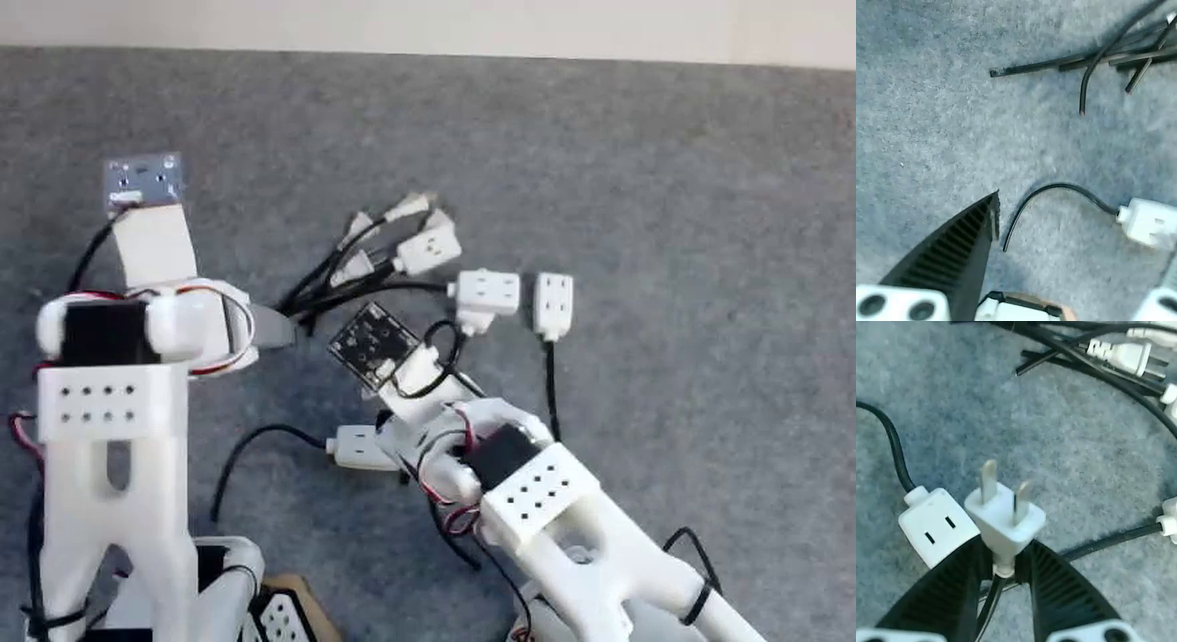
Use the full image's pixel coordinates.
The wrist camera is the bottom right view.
Estimate the camera's range to the two-prong plug @ (1004, 515). 4.0 in.
Is the spot at pixel (1037, 469) less than 20 in from the camera? (yes/no) Yes.
Report the point-to-point distance between the spot at pixel (1003, 391) and the two-prong plug @ (1004, 515). 5.1 in.
what depth is the spot at pixel (966, 468) at 7.7 in.
Given 5.4 in, is the spot at pixel (1018, 352) nearer the camera than that? (yes/no) No.
